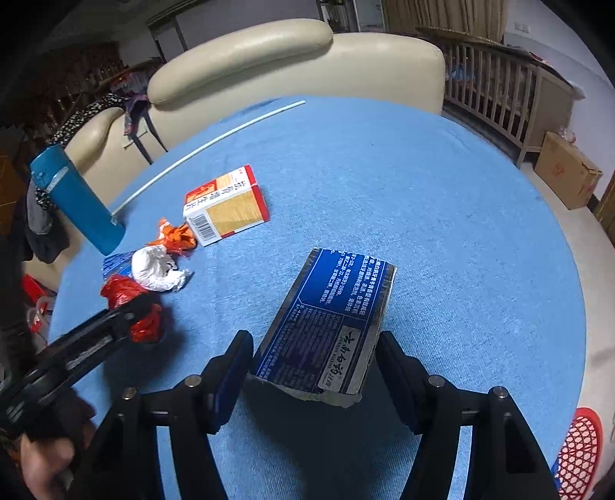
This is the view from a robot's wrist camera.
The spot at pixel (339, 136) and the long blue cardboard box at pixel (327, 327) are 32.4 cm apart.
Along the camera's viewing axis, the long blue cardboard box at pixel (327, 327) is 11.8 cm out.
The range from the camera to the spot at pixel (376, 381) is 14.2 cm.
